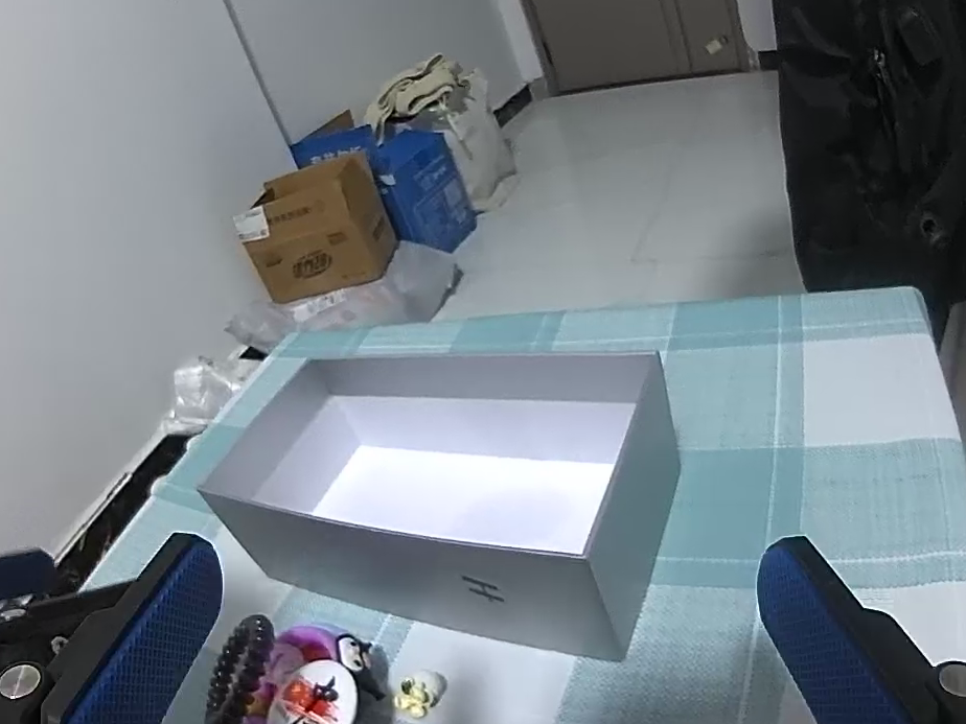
- To describe the round white badge compared to the cardboard carton at [320, 238] in real life, which word is accurate, smaller or bigger?
- smaller
- If one were laid flat on top of the other, which could end up completely hidden from above, the round white badge or the cardboard carton at [320, 238]?
- the round white badge
- If the image were mistakenly rotated 180 degrees, which side of centre would the round white badge land on, left or right?
- right
